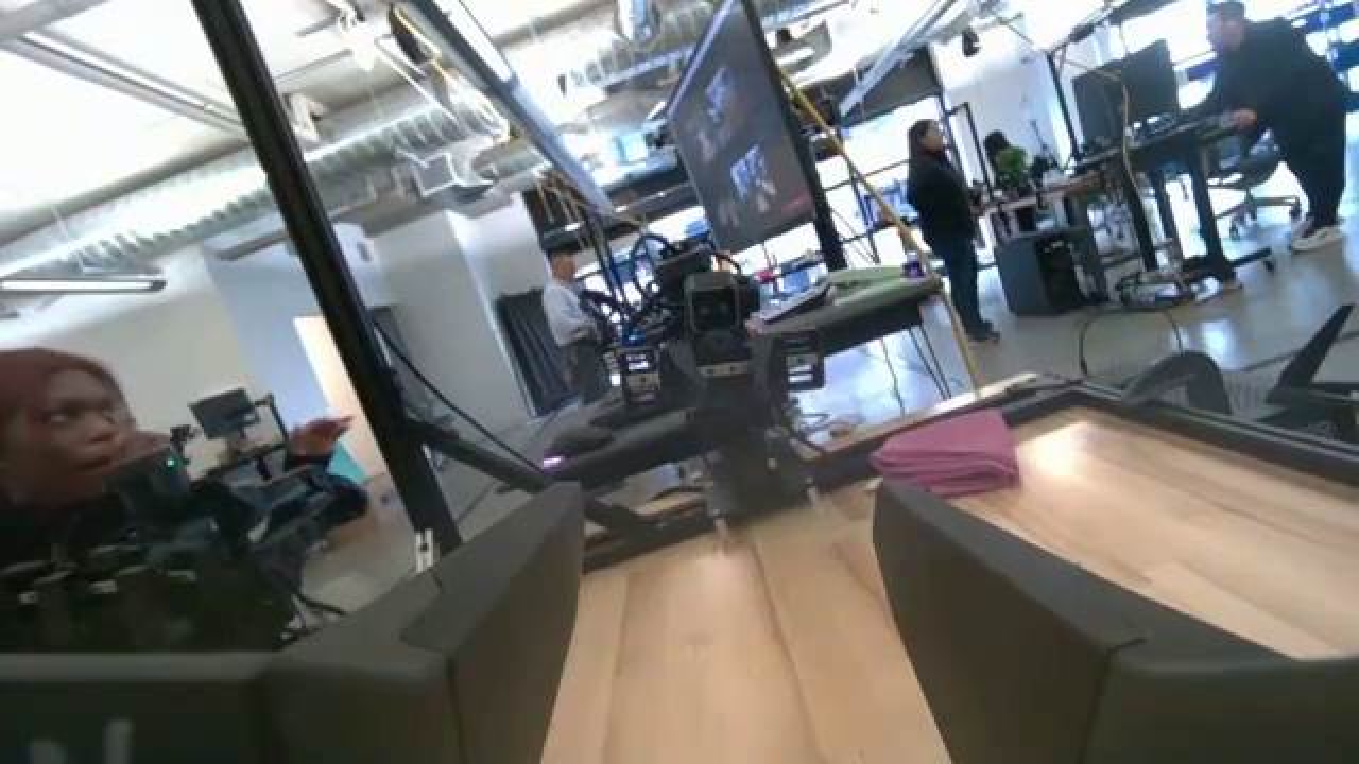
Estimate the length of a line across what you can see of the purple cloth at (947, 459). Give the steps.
Actual span ≈ 12.4 cm
Endpoints: (884, 476), (1011, 444)
Span in pixels = √((1011 − 884)² + (476 − 444)²) = 131 px
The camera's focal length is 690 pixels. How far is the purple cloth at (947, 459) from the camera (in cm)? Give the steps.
Distance from the camera = focal length × actual span ÷ span in pixels = 690 × 12.4 ÷ 131 = 65.3 cm
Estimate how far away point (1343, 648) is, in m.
0.339
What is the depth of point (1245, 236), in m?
4.026
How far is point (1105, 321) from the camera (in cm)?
426.2
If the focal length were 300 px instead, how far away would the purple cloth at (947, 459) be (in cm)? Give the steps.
Distance from the camera = focal length × actual span ÷ span in pixels = 300 × 12.4 ÷ 131 = 28.4 cm
